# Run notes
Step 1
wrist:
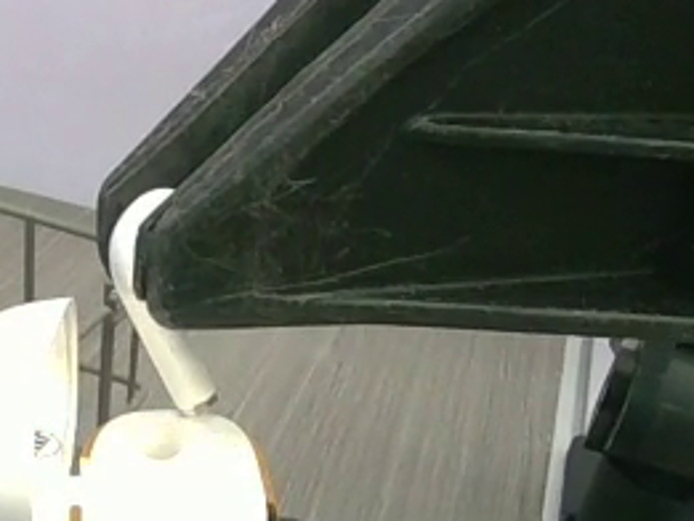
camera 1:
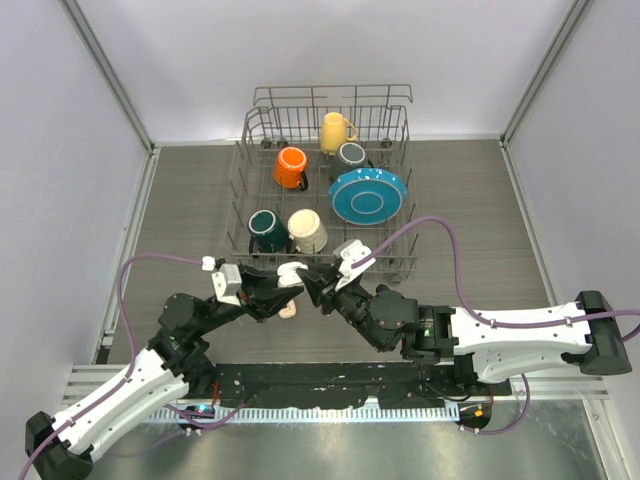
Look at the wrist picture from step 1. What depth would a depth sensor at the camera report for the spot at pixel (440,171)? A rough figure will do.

13 centimeters

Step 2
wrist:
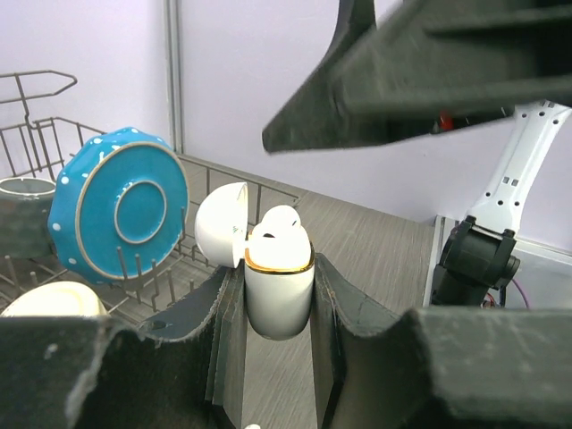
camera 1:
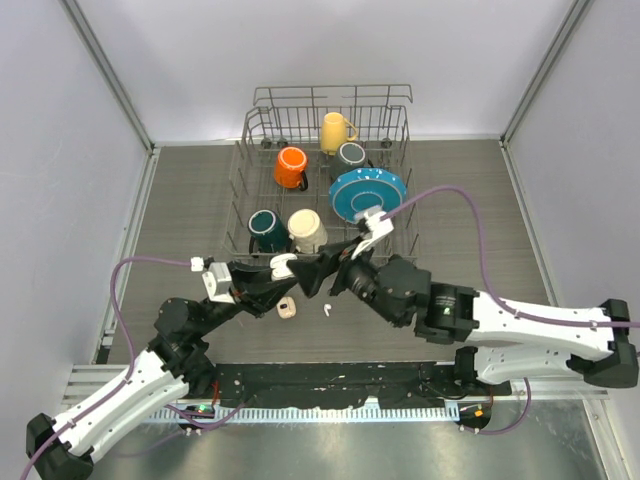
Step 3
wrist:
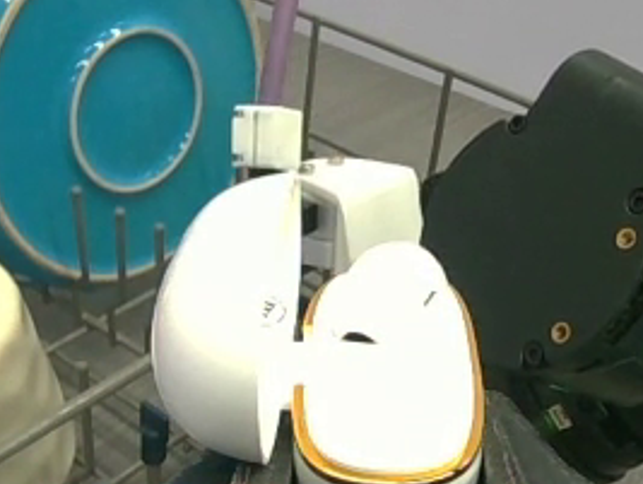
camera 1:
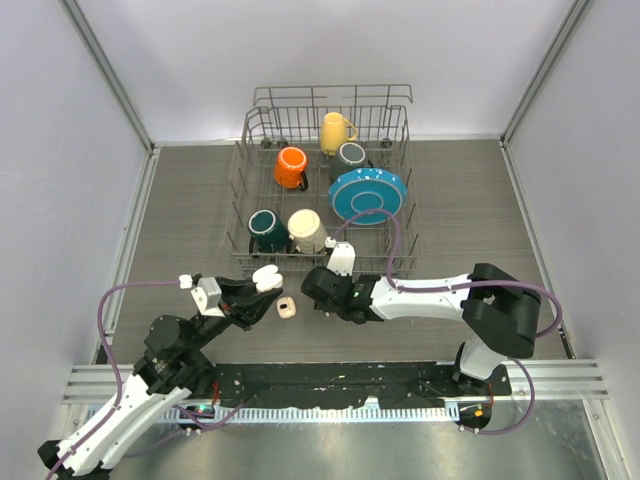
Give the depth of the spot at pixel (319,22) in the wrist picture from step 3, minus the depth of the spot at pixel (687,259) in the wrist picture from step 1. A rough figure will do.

37 centimeters

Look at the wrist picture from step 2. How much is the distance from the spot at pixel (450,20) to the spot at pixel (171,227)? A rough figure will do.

44 centimeters

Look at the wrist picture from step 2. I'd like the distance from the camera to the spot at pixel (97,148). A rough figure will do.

37 centimeters

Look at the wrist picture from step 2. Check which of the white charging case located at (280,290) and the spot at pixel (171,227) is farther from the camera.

the spot at pixel (171,227)

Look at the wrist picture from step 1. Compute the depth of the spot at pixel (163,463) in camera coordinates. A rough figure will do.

12 centimeters

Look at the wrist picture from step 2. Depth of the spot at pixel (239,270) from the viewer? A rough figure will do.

12 centimeters

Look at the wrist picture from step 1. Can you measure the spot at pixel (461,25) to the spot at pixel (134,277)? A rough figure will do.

5 centimeters

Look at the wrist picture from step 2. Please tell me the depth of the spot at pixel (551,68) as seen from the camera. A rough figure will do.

11 centimeters

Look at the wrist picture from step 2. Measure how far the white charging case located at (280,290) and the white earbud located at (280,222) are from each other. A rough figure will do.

3 centimeters

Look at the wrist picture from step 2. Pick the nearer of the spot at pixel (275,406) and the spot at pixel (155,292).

the spot at pixel (275,406)

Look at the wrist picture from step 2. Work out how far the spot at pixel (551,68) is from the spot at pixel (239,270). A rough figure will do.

12 centimeters

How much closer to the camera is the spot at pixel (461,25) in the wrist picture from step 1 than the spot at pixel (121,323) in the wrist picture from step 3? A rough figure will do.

40 centimeters

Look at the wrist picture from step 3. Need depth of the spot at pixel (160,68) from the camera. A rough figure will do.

46 centimeters

